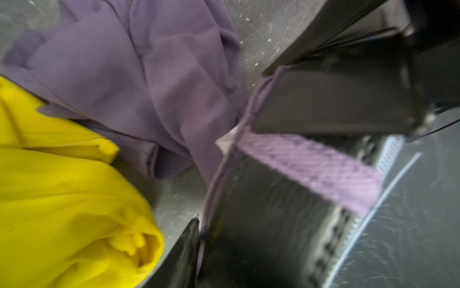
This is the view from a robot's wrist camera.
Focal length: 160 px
What move in the plane perpendicular to the gripper's axis makes the tool tip face the yellow garment at 80,235 head-on, in millimetres? 131 mm left, 48 mm down
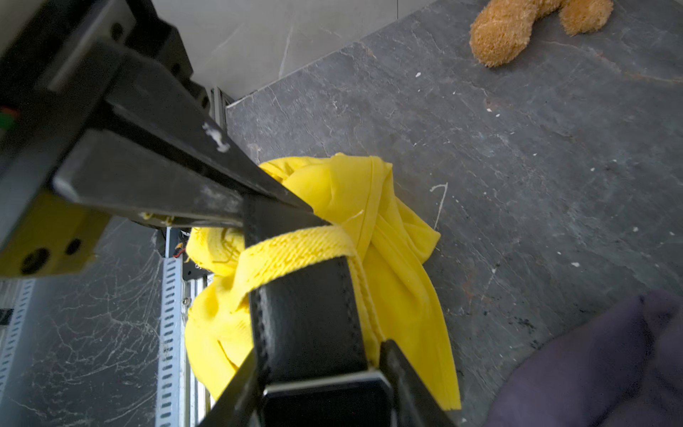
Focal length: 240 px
What move in the plane perpendicular to the gripper's axis makes the tool tip face the strap at 304,313 head-on, in millimetres? 8 mm left, 29 mm up
